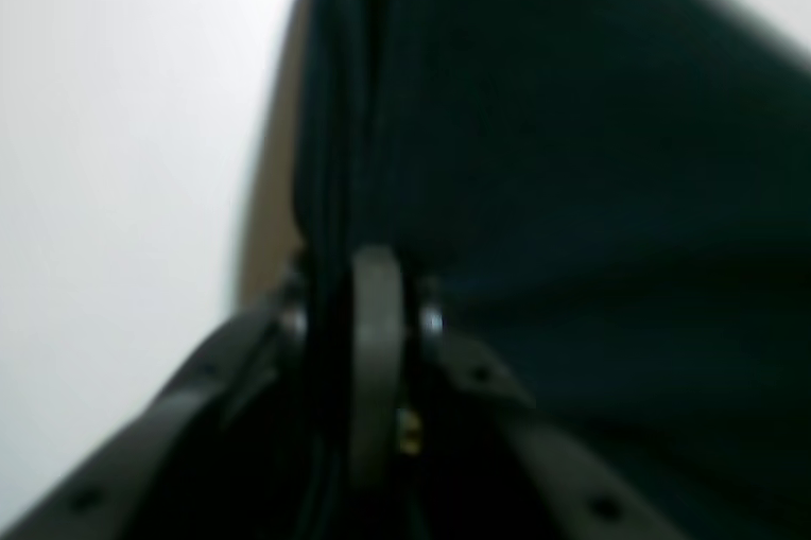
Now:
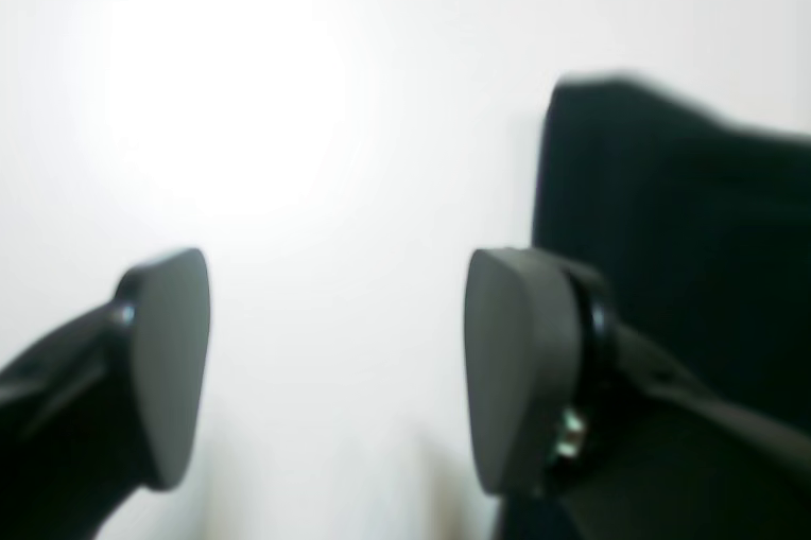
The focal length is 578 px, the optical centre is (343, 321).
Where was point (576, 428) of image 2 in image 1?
on the gripper
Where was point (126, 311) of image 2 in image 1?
moved
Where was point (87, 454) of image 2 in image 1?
on the gripper
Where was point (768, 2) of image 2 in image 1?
out of view
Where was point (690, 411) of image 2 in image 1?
on the gripper
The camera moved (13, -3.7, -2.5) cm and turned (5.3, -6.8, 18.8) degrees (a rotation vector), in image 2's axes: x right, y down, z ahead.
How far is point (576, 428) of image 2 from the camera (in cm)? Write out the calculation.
Same point in image 1: it moves with the camera, so can't triangulate
Estimated depth ≈ 8.2 cm
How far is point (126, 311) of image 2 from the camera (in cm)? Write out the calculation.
Same point in image 1: it moved, so can't triangulate
Estimated depth ≈ 8.1 cm
